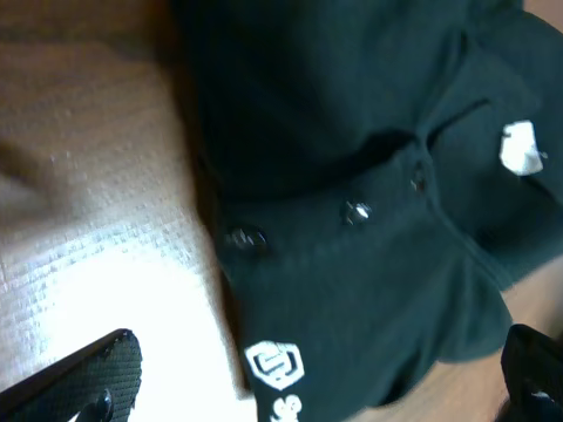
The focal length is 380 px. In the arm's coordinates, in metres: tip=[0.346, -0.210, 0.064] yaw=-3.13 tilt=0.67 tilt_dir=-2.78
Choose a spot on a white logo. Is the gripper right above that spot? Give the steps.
White logo: pixel (276, 362)
Going straight down, the gripper lands at: (231, 282)
Offset right in the picture ≈ 0.017 m
Offset up in the picture ≈ -0.038 m
Picture right, in the arm's axes = (cos(yaw), sin(yaw)) = (cos(-3.13), sin(-3.13)) = (-1.000, -0.012)
Picture up, in the arm's axes = (-sin(yaw), cos(yaw)) = (0.012, -1.000)
Move = offset right * picture right + offset up * picture up = 0.017 * (-1.000, -0.012) + (-0.038) * (0.012, -1.000) = (-0.017, 0.038) m
New position = tip + move = (0.346, -0.210) + (-0.017, 0.038) = (0.329, -0.172) m
Length of the move = sqrt((-0.017)^2 + 0.038^2) = 0.042 m
Lined up (within 0.02 m)? 0.042 >= 0.02, so no
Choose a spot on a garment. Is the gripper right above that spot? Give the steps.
Garment: pixel (382, 227)
Going straight down, the gripper lands at: (231, 282)
Offset right in the picture ≈ 0.054 m
Offset up in the picture ≈ 0.015 m
Picture right, in the arm's axes = (cos(yaw), sin(yaw)) = (cos(-3.13), sin(-3.13)) = (-1.000, -0.012)
Picture up, in the arm's axes = (-sin(yaw), cos(yaw)) = (0.012, -1.000)
Move = offset right * picture right + offset up * picture up = 0.054 * (-1.000, -0.012) + 0.015 * (0.012, -1.000) = (-0.054, -0.016) m
New position = tip + move = (0.346, -0.210) + (-0.054, -0.016) = (0.292, -0.226) m
Length of the move = sqrt((-0.054)^2 + (-0.016)^2) = 0.056 m
Lined up (within 0.02 m)? 0.056 >= 0.02, so no
